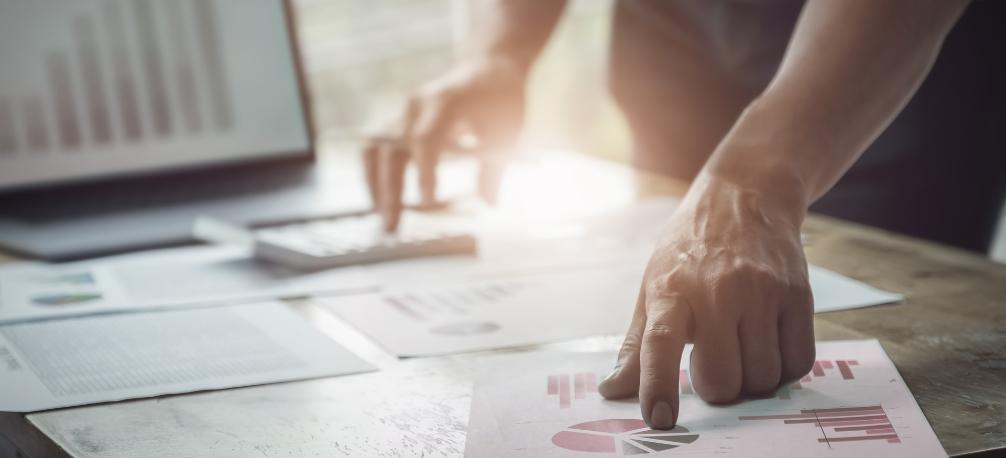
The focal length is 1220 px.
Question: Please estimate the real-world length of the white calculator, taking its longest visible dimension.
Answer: 0.190 m

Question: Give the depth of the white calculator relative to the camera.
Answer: 0.828 m

